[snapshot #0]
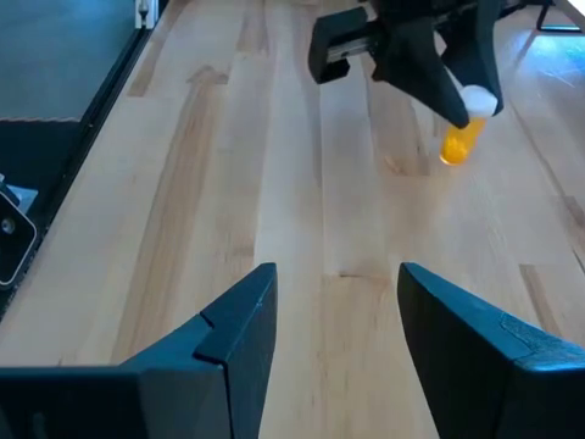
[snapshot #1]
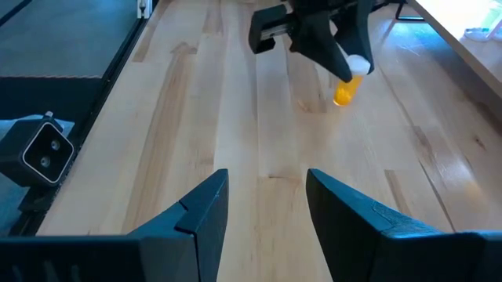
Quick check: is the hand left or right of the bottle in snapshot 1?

left

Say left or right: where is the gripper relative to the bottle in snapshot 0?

left

